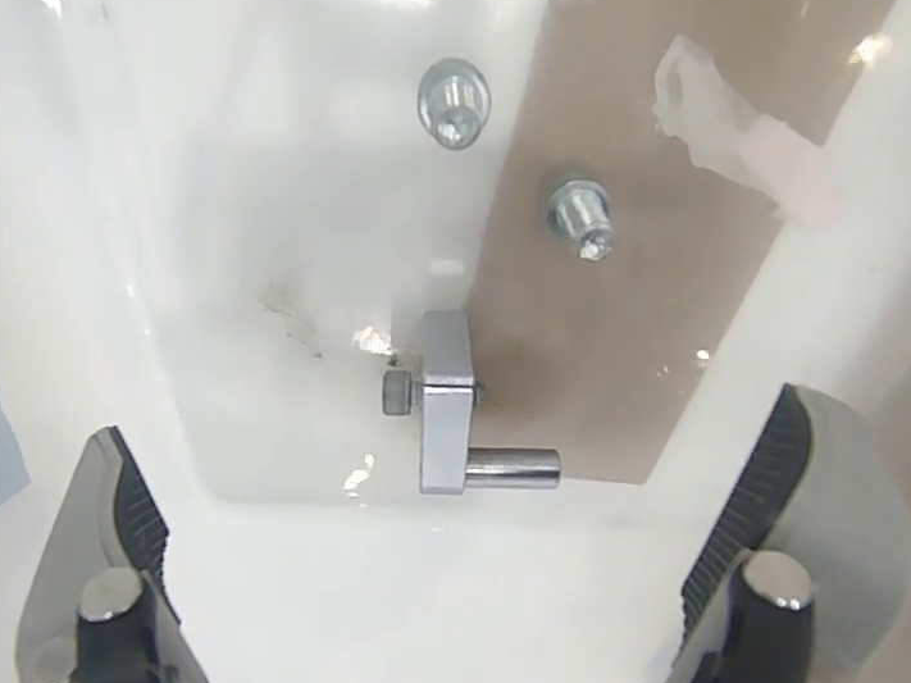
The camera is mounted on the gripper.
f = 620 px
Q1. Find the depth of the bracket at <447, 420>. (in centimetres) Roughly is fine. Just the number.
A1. 13

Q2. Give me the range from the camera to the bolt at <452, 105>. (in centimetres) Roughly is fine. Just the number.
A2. 11

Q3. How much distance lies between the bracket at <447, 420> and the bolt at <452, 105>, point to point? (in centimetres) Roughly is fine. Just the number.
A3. 6

